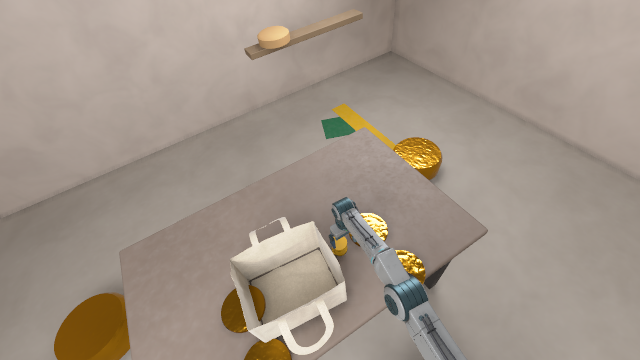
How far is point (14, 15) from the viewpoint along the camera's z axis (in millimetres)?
1873

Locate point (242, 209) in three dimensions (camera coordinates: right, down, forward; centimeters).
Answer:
(-40.1, 15.3, 142.0)

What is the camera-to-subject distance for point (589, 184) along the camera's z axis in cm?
218.5

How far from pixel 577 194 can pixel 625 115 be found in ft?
2.18

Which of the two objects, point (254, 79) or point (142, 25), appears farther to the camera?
point (254, 79)

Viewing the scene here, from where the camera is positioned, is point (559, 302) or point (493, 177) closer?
point (559, 302)

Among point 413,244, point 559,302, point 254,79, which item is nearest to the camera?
point 413,244

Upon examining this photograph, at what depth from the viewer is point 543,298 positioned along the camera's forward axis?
170.9cm

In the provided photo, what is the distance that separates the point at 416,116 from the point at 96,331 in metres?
3.15

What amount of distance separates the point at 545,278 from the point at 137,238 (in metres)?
3.05

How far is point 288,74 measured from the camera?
3258 mm

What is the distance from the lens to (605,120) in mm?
2169

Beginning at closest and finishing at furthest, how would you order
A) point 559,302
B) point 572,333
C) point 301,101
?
point 572,333 < point 559,302 < point 301,101

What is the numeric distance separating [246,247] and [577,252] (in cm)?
218.1

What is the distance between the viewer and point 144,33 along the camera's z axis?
2.30 metres

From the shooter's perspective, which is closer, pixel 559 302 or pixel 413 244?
pixel 413 244

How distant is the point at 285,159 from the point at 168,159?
127.5 centimetres

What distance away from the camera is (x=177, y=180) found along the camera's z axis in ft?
8.83

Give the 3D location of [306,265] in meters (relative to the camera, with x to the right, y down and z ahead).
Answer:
(-0.059, 0.371, 1.189)

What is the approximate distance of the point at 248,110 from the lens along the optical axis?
328.1 centimetres

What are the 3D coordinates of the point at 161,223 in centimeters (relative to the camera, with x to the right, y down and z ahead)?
(-137.8, 37.8, 238.2)

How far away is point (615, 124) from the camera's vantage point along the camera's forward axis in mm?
2128

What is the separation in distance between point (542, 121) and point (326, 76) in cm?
237.6
